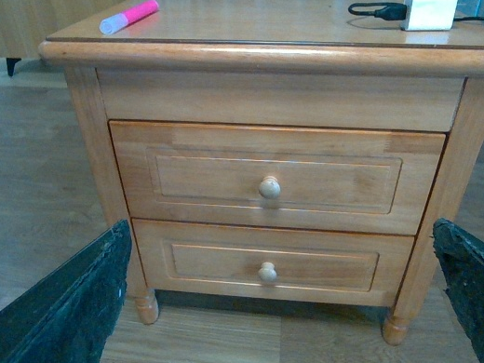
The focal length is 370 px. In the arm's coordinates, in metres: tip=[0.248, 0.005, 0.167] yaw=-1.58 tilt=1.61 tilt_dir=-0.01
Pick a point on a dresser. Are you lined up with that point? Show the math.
Dresser: pixel (264, 58)
Going straight down, the gripper lands: below the picture
Error right in the picture: about 0.007 m
Error up in the picture: about 0.267 m
Picture right, in the arm's axes = (cos(yaw), sin(yaw)) = (cos(-1.58), sin(-1.58)) = (-0.009, -1.000)
Picture up, in the arm's axes = (-sin(yaw), cos(yaw)) = (1.000, -0.009)
Move = error right * picture right + error up * picture up = 0.007 * (-0.009, -1.000) + 0.267 * (1.000, -0.009) = (0.267, -0.009) m
Goal = tip + move = (0.248, 0.005) + (0.267, -0.009) = (0.515, -0.004) m
Length of the move = sqrt(0.267^2 + (-0.009)^2) = 0.267 m
Lined up (within 0.02 m)? 0.267 >= 0.02, so no
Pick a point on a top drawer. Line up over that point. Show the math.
Top drawer: pixel (278, 174)
Going straight down, the gripper lands: below the picture
Error right in the picture: about 0.022 m
Error up in the picture: about 0.289 m
Picture right, in the arm's axes = (cos(yaw), sin(yaw)) = (cos(-1.58), sin(-1.58)) = (-0.009, -1.000)
Picture up, in the arm's axes = (-sin(yaw), cos(yaw)) = (1.000, -0.009)
Move = error right * picture right + error up * picture up = 0.022 * (-0.009, -1.000) + 0.289 * (1.000, -0.009) = (0.289, -0.025) m
Goal = tip + move = (0.248, 0.005) + (0.289, -0.025) = (0.537, -0.020) m
Length of the move = sqrt(0.289^2 + (-0.025)^2) = 0.290 m
Lined up before the move (within 0.02 m)? 0.290 >= 0.02, so no
